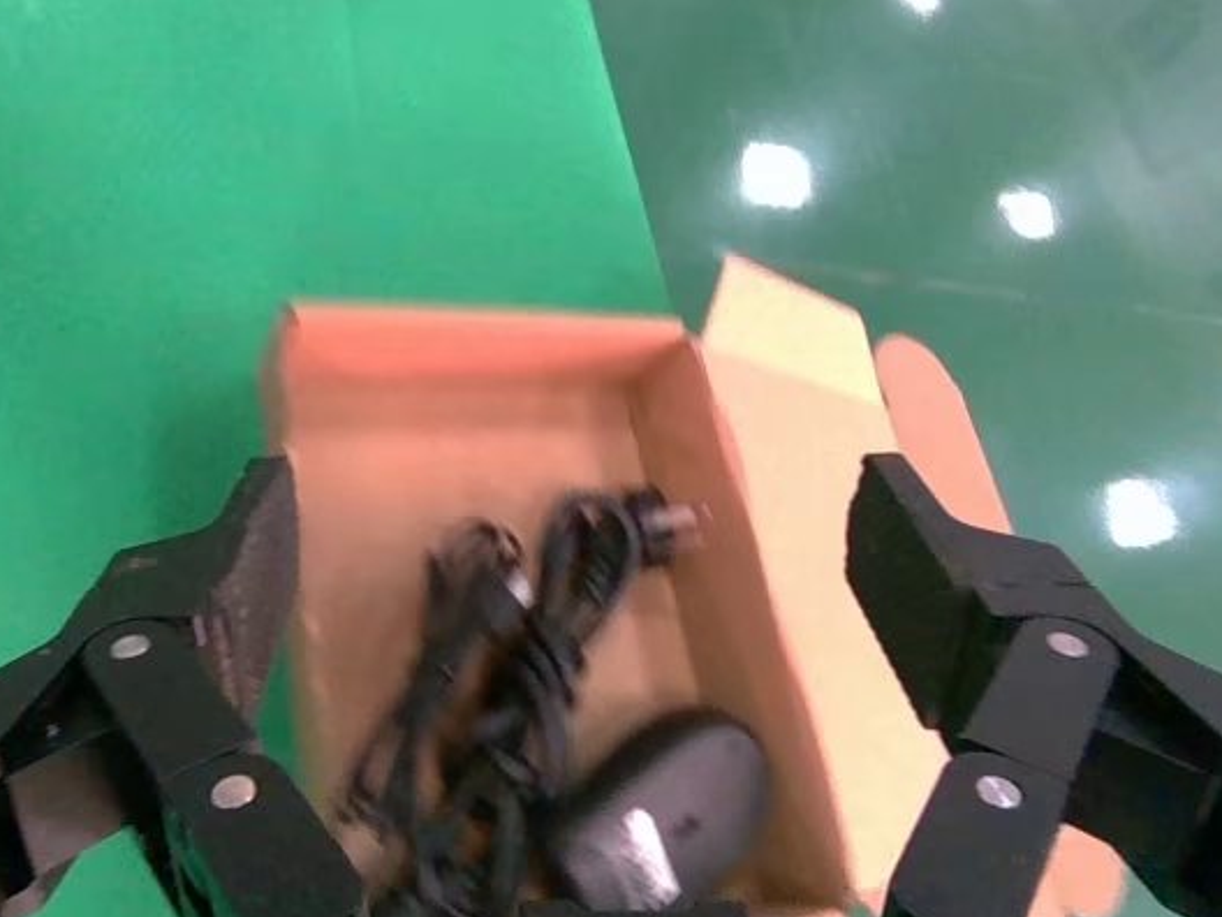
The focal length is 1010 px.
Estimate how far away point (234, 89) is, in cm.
45.0
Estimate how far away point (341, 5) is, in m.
0.497
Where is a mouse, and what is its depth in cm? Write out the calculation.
Location: (663, 800)
Edge pixels: (608, 758), (721, 884)
Span in pixels = sqrt((721 - 608)^2 + (884 - 758)^2) = 169 px
True span: about 6.0 cm
Distance = focal length * true span / span in pixels = 1010 * 6.0 / 169 = 35.9 cm
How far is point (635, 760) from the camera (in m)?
0.367
